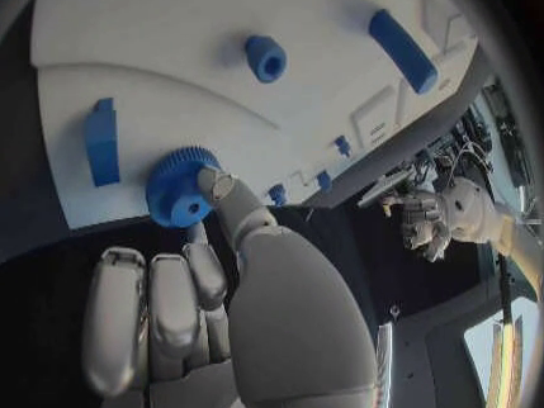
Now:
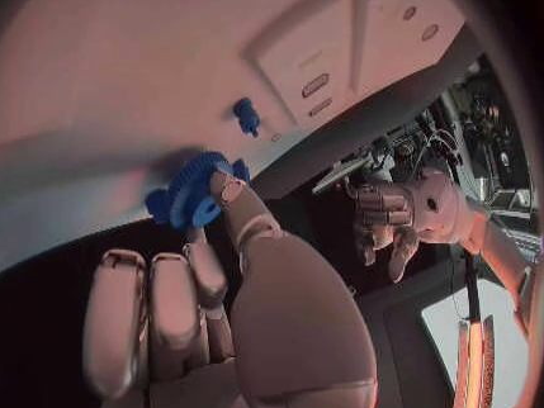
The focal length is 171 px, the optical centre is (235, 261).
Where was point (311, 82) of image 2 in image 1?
[373, 126]
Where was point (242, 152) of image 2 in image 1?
[326, 166]
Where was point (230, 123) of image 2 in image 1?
[328, 148]
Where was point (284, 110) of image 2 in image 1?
[355, 140]
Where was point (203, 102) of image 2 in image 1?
[324, 136]
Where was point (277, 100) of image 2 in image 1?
[353, 135]
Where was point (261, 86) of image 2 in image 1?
[349, 129]
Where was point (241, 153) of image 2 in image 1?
[325, 166]
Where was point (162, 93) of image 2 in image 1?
[313, 130]
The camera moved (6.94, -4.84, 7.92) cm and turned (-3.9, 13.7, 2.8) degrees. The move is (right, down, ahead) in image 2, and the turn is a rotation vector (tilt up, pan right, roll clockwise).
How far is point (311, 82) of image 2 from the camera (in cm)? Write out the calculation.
In image 1: (373, 126)
Lens distortion: too large to triangulate
Estimated depth: about 8.7 cm
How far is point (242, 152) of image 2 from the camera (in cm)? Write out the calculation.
In image 1: (326, 166)
Lens distortion: too large to triangulate
Estimated depth: about 16.3 cm
